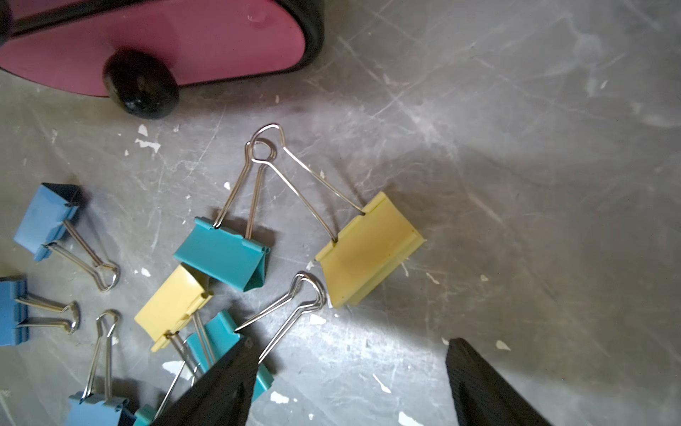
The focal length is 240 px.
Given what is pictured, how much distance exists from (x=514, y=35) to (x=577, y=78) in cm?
3.4

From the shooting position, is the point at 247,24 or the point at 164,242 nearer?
the point at 247,24

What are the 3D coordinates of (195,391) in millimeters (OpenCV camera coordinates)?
(-42, 46, 66)

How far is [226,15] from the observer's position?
0.10m

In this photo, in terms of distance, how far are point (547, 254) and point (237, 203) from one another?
17.1 centimetres

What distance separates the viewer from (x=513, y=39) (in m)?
0.11

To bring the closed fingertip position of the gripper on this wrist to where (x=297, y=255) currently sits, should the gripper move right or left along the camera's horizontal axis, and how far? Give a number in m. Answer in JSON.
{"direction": "left", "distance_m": 0.030}

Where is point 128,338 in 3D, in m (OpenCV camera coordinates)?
(-0.164, 0.087, 0.179)

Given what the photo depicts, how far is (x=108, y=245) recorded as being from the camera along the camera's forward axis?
18.3 cm

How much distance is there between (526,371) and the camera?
11.5 cm

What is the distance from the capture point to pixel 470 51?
11.9 centimetres

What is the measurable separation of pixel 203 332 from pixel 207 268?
0.120ft

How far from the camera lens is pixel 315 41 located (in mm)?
114

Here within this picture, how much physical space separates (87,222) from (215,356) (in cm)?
15.3

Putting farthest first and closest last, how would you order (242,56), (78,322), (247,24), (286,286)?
(78,322), (286,286), (242,56), (247,24)

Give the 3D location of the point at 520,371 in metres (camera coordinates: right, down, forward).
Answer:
(0.084, 0.071, 0.116)

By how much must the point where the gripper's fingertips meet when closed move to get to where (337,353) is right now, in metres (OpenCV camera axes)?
(-0.006, 0.025, 0.043)

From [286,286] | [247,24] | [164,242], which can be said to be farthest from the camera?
[164,242]

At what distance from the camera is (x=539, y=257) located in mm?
113

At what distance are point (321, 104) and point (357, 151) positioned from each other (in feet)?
0.11

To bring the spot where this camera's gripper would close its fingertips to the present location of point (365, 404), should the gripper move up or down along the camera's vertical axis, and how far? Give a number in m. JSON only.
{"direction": "down", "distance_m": 0.050}

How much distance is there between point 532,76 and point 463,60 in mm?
32

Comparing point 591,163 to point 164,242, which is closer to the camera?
point 591,163

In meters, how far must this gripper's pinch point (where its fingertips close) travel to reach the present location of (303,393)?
0.07

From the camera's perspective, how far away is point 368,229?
0.12 meters

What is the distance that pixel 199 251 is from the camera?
14.2 cm

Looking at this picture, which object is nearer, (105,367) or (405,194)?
(405,194)
